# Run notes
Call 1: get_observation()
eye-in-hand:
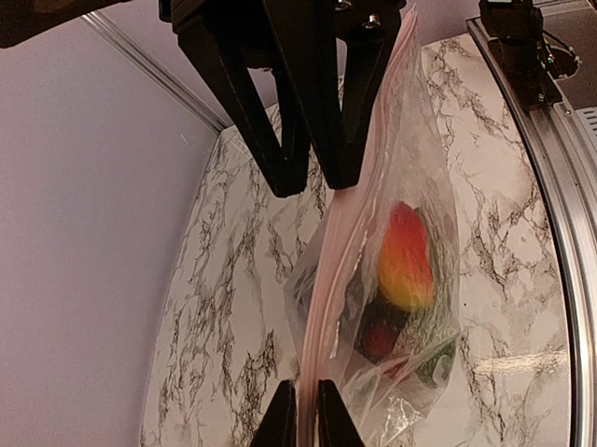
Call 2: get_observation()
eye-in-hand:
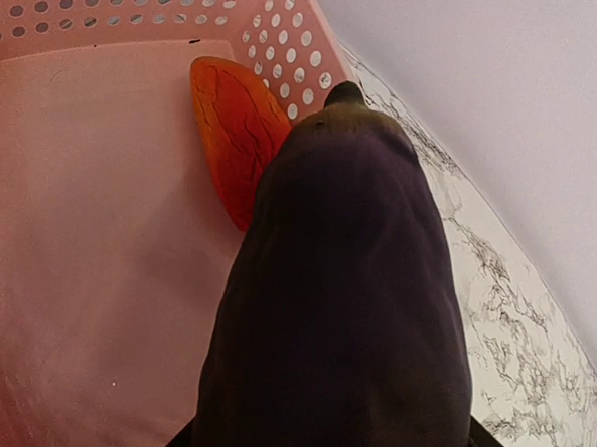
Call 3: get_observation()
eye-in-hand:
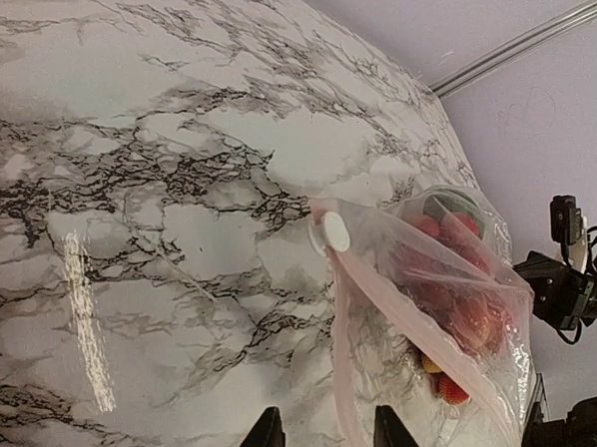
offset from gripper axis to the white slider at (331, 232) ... 1 mm right, 41 mm up
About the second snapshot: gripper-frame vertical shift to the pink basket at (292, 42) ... 122 mm up
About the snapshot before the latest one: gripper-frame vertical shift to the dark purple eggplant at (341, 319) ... 45 mm up
